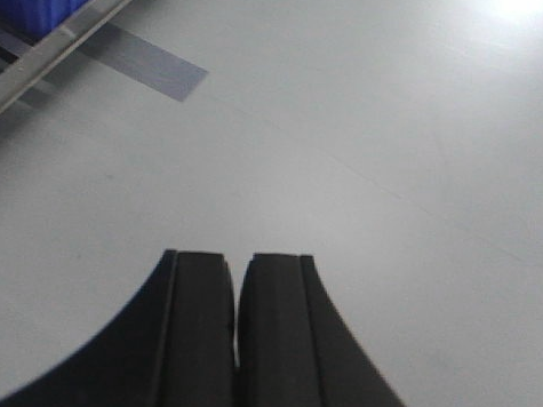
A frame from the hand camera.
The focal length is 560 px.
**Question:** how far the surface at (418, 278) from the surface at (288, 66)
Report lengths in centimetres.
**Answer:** around 70.5 centimetres

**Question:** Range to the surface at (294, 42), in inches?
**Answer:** around 66.5 inches

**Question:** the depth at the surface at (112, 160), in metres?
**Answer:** around 1.290 metres

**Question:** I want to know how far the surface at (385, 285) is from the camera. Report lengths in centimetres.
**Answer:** around 125.5 centimetres

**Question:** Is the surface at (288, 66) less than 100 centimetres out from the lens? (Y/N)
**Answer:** N

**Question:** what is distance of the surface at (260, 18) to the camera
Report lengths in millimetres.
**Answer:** around 1738 millimetres

